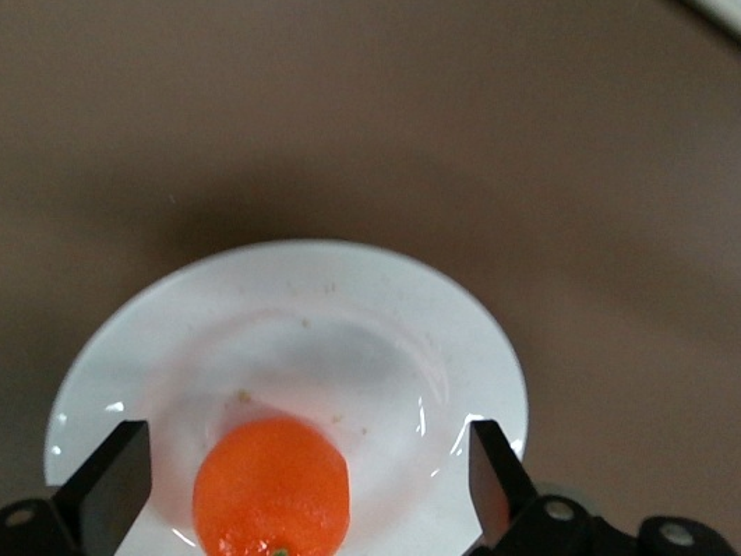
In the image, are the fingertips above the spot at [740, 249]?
No.
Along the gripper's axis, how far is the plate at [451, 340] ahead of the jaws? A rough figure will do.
Approximately 9 centimetres.
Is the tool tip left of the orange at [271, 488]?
No.
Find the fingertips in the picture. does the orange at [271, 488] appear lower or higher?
Lower.
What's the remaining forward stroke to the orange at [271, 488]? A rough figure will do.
Approximately 6 centimetres.
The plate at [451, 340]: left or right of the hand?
Right.
